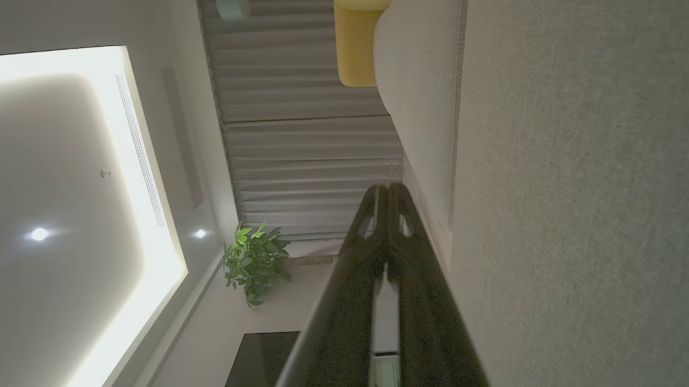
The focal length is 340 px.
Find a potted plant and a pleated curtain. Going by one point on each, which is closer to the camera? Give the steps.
Potted plant: pixel (255, 259), depth ~ 343.3 cm
Pleated curtain: pixel (301, 120), depth ~ 388.9 cm
Depths: 343.3 < 388.9
Closer to the camera: potted plant
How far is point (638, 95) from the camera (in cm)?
13.5
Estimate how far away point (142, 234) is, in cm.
275.8
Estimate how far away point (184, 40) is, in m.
3.385
